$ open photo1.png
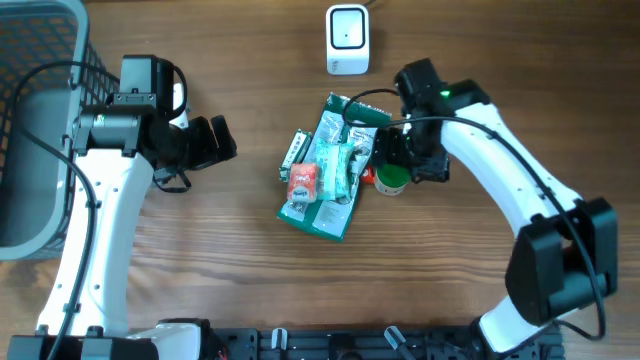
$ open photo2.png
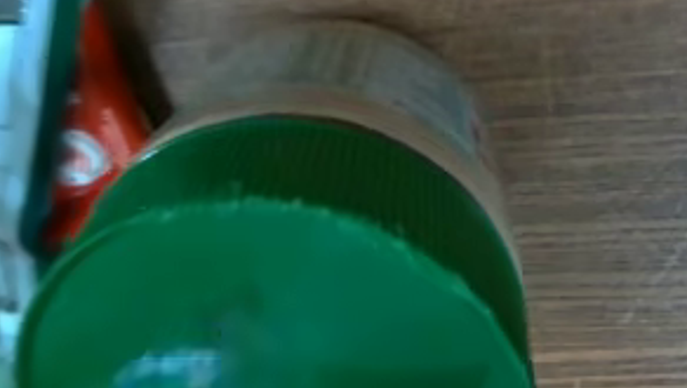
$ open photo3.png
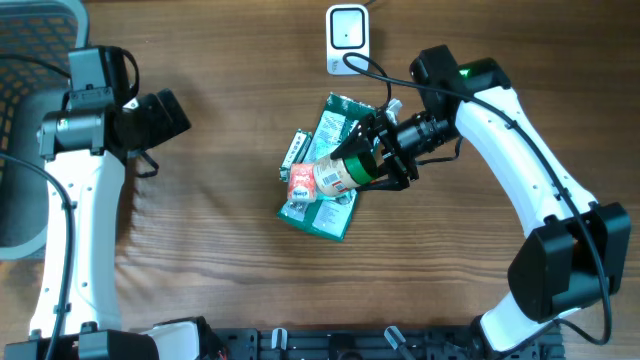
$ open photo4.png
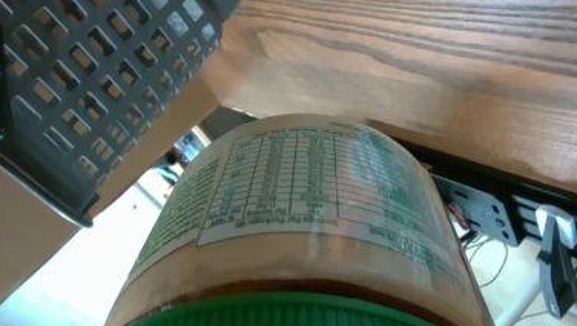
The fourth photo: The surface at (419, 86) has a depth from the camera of 41.0 cm.
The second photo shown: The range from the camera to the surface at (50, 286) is 8.7 cm.
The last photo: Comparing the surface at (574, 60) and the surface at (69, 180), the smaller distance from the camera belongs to the surface at (574, 60).
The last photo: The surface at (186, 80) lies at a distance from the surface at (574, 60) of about 36.6 cm.
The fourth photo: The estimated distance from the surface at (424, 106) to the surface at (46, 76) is 32.2 cm.
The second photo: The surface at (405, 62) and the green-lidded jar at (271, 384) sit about 6.3 cm from each other.
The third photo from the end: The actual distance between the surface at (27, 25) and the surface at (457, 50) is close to 8.2 cm.
